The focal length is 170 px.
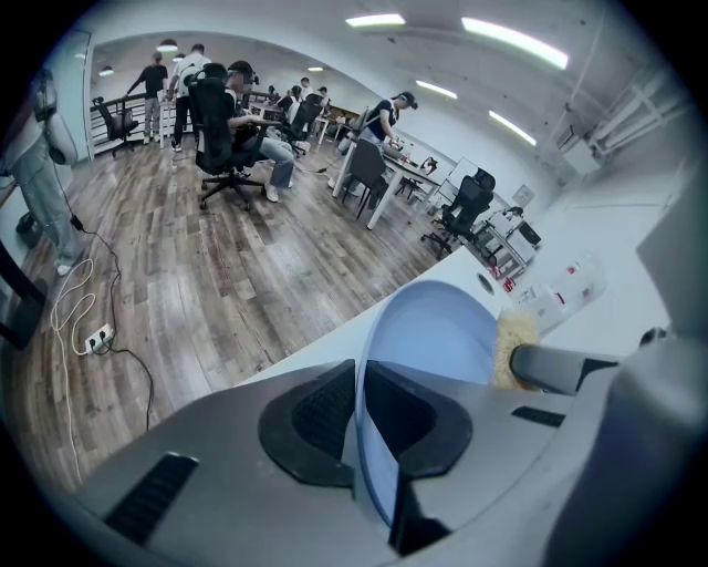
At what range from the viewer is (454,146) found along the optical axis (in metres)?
3.610

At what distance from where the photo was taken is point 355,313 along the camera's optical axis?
1061mm

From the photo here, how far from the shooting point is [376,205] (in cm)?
185.7

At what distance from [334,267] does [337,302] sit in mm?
308

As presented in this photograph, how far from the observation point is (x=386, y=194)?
5.046 feet

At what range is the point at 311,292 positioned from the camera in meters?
1.021

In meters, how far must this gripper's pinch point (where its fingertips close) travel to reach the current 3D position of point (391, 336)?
0.034

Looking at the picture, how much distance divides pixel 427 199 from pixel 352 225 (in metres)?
1.347

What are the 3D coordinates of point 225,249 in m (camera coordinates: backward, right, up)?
(-0.928, -0.881, 0.207)

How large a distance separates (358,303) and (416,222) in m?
2.224

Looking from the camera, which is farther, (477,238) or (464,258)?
(477,238)

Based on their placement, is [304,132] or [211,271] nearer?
[211,271]

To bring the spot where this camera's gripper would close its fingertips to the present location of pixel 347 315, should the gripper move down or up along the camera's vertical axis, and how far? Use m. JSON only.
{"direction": "down", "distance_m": 0.161}

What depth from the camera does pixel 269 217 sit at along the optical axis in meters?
1.285

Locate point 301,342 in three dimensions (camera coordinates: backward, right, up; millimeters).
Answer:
(-810, -294, -320)

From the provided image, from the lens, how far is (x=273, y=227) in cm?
123.7

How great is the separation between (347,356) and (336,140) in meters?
7.201

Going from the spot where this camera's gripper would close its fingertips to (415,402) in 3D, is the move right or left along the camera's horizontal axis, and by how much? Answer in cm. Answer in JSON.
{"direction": "right", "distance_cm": 1.9}

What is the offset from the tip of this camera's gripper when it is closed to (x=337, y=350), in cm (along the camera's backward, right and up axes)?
(-2.8, -2.6, -0.7)

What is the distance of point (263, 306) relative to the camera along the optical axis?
840 millimetres

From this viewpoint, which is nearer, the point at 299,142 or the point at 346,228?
the point at 346,228

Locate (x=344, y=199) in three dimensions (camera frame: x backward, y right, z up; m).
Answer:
(-2.078, -0.181, 1.071)

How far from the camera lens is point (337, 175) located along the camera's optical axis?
100.76 inches

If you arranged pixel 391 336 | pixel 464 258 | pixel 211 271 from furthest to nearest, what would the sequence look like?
pixel 211 271 → pixel 464 258 → pixel 391 336

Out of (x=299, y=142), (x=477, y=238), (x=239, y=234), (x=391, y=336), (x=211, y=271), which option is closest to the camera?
(x=391, y=336)

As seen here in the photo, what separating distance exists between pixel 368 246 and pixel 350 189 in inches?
46.92

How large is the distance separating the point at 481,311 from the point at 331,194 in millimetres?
2256
